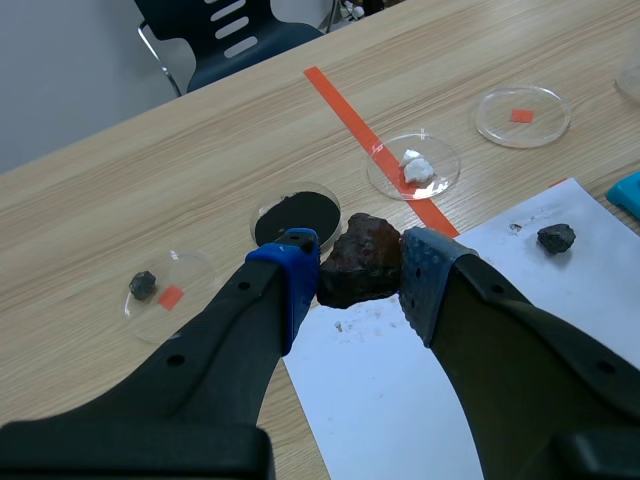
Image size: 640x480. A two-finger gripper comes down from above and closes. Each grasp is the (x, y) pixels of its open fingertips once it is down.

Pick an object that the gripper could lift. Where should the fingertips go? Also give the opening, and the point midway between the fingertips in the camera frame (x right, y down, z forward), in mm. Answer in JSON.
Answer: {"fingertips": [[132, 307], [160, 270]], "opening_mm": 42, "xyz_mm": [-166, 39, 367]}

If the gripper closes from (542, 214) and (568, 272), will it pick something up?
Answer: Yes

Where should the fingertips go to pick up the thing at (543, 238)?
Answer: [[524, 229], [584, 253]]

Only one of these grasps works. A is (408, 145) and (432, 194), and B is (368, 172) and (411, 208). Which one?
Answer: A

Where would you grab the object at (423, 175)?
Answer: [[412, 192], [418, 150]]

